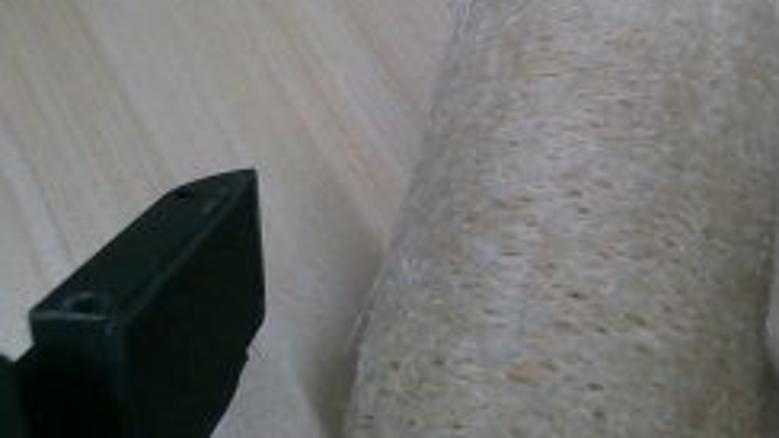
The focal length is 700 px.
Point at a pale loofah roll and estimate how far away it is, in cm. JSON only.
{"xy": [553, 404], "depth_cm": 6.4}
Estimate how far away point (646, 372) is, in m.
0.066
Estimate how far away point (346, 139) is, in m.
0.132
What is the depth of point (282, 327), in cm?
11.6
